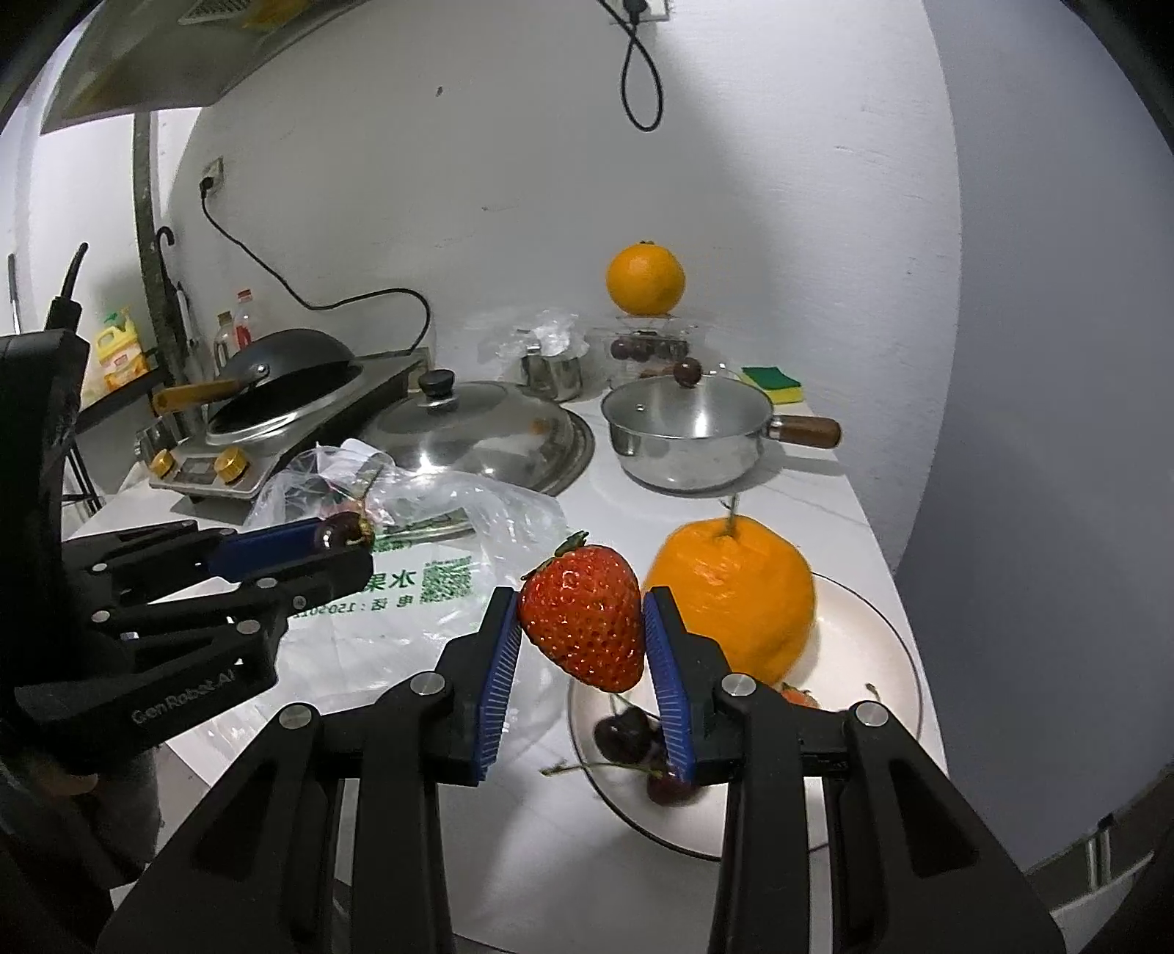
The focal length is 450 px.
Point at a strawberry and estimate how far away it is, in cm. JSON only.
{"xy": [583, 616], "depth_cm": 10.7}
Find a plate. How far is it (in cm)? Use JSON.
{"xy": [873, 645], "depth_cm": 20.4}
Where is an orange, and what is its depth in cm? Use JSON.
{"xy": [734, 594], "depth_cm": 17.9}
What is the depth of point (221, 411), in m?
0.524
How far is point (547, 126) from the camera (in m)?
0.518
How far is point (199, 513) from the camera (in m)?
0.464
